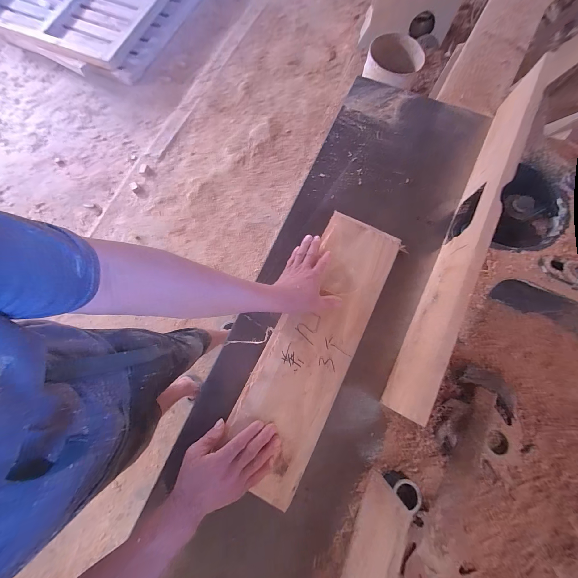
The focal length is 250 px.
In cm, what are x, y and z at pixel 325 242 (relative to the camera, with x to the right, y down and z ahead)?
(7.5, -9.5, 50.7)

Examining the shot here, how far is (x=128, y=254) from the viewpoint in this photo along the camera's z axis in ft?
0.92

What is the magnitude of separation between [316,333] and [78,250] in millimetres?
361

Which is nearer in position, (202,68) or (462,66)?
(462,66)

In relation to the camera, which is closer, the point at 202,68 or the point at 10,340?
the point at 10,340

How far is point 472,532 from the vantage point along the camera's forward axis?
39.2cm

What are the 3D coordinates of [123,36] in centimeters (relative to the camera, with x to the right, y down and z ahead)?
(-119.9, -182.6, 178.0)

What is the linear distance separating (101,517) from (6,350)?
1332 mm

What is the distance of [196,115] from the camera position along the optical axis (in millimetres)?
1662

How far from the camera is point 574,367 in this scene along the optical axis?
463 mm

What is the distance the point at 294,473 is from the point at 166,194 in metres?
1.58

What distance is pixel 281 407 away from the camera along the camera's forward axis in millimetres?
433

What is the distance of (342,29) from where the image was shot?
185.1cm

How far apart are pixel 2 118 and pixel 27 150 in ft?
0.97

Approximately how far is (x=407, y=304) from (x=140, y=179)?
1690 mm

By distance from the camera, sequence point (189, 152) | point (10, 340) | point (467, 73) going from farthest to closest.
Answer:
1. point (189, 152)
2. point (467, 73)
3. point (10, 340)

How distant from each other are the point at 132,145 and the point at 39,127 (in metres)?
0.70

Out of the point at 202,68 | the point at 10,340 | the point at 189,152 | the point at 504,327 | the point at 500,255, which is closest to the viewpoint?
the point at 10,340

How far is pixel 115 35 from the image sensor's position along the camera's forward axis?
5.787 ft

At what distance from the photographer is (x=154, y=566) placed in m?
0.31

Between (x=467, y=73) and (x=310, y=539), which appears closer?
(x=310, y=539)

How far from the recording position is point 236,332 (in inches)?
18.90

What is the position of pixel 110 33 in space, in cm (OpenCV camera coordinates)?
(-128.1, -183.5, 176.9)
